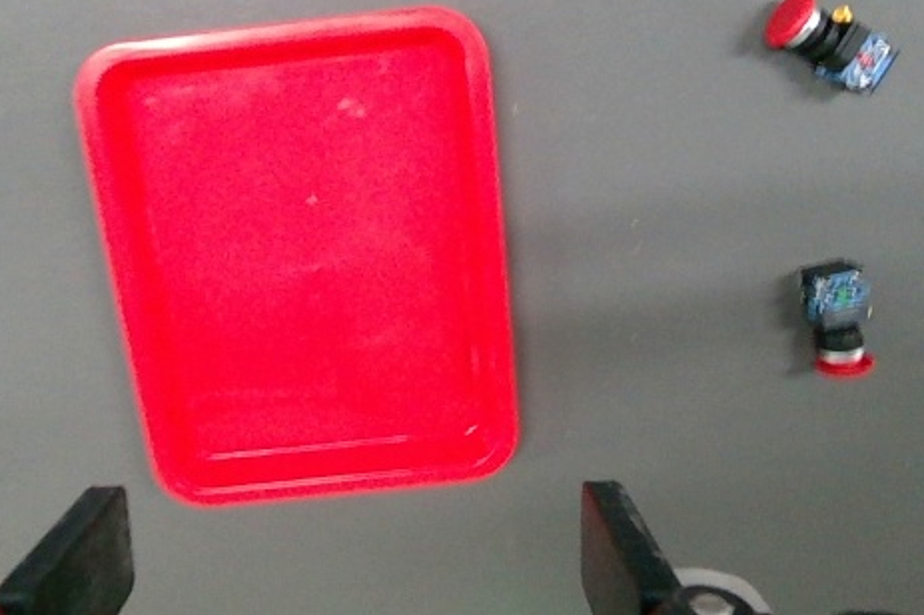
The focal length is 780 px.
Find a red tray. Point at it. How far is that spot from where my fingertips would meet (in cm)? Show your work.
Where the fingertips would meet: pixel (358, 534), depth ≈ 16.4 cm
Red tray: pixel (296, 174), depth ≈ 53.2 cm
Ahead = object depth - fingertip depth = 53.2 - 16.4 = 36.8 cm
Right of the fingertips ≈ -6.6 cm
Down from the fingertips ≈ -10.9 cm
Distance = √(ahead² + right² + down²) = √(36.8² + (-6.6)² + (-10.9)²) = 38.9 cm
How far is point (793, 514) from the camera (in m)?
0.603
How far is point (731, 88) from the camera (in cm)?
52.4
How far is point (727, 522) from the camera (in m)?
0.604
